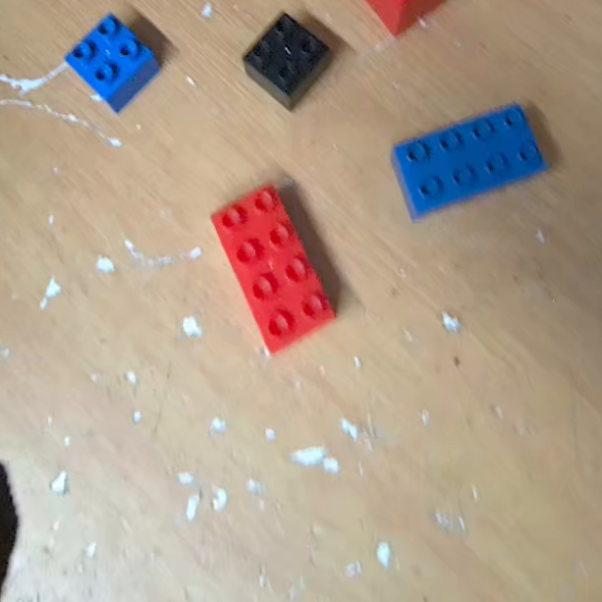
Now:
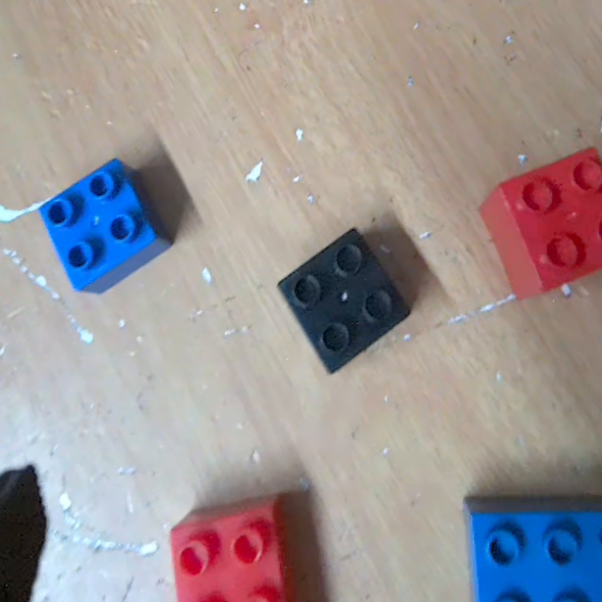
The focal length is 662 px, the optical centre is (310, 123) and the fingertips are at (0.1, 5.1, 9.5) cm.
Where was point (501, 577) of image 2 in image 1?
[419, 170]
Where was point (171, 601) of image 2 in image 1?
[220, 259]
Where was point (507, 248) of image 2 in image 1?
[380, 0]
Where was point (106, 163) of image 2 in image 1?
[104, 17]
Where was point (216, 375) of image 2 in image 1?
[214, 138]
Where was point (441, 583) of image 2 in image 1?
[387, 206]
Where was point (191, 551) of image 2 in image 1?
[227, 216]
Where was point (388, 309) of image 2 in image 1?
[316, 49]
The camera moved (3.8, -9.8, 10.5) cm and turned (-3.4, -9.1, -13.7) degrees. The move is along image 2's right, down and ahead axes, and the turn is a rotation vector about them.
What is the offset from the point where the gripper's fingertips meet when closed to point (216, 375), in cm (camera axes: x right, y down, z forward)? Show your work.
Same point in image 1: (214, 138)
Lens distortion: small
Corrected for the turn = (214, 138) rotated by (3.4, 9.1, 13.7) degrees = (323, 89)
Disparity in y = 89 - 375 = -286 px
Pixels from centre = 89 - 123 = -34 px
Depth = (focal length * move down - pixels from centre * move ahead) / disparity = (662 * (-9.8) - (-34) * 10.5) / (-286) = (-6487.6 - (-357)) / (-286) = -6130.6 / (-286) = 21.4 cm
Right of the camera ≈ -3.1 cm
Down from the camera ≈ 7.6 cm
Offset = (right, down, depth) - fingertips = (-3.1, 7.6, 21.4) - (0.1, 5.1, 9.5) = (-3.2, 2.5, 11.9) cm
Is that point where the fingertips would close? no
